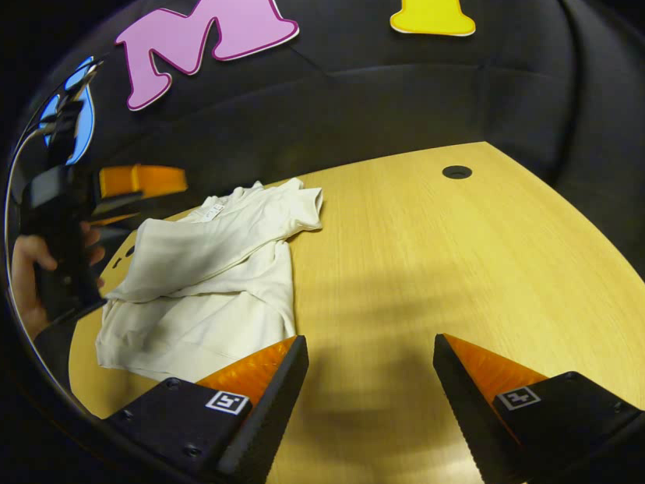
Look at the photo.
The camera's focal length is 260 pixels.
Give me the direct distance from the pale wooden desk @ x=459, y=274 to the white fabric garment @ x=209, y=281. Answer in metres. roughly 0.337 m
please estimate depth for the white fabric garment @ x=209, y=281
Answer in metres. roughly 0.347 m
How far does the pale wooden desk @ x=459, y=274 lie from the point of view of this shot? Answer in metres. roughly 0.234 m
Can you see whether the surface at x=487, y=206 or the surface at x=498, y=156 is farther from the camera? the surface at x=498, y=156
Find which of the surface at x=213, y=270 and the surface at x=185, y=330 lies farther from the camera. the surface at x=213, y=270
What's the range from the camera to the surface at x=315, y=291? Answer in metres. roughly 0.286 m
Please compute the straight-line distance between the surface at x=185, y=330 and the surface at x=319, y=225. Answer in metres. roughly 0.266 m
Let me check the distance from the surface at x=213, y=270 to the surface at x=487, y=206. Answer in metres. roughly 0.425 m
